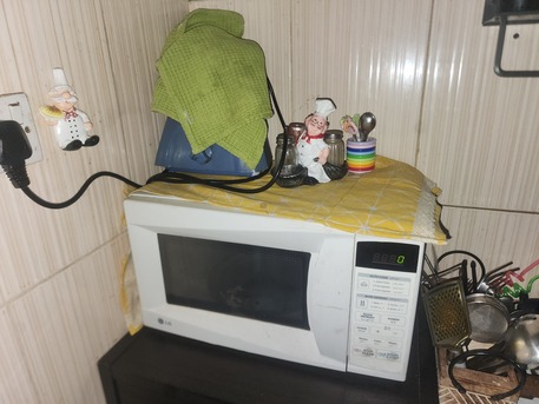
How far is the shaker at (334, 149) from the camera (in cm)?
63.0
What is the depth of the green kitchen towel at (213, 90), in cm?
64.7
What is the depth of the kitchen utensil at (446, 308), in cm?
60.0
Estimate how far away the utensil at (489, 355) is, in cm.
49.0
